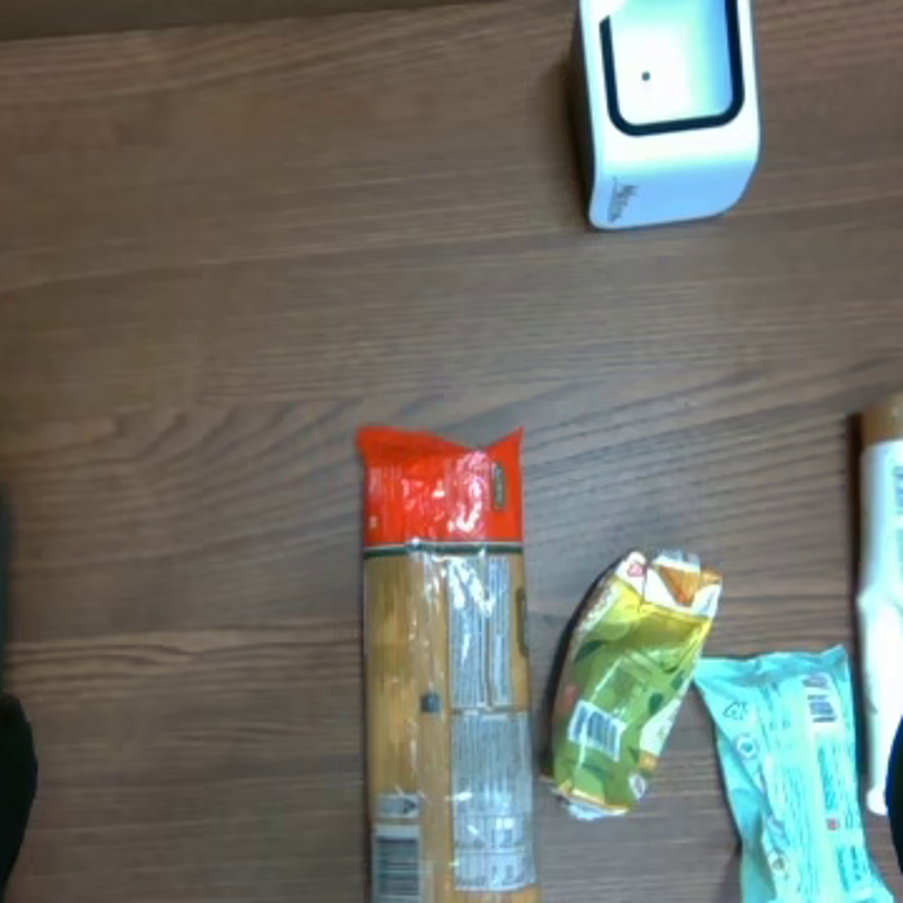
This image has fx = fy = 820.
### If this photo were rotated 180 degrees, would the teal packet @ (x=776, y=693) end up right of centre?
no

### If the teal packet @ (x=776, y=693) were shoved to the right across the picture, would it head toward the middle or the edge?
the edge

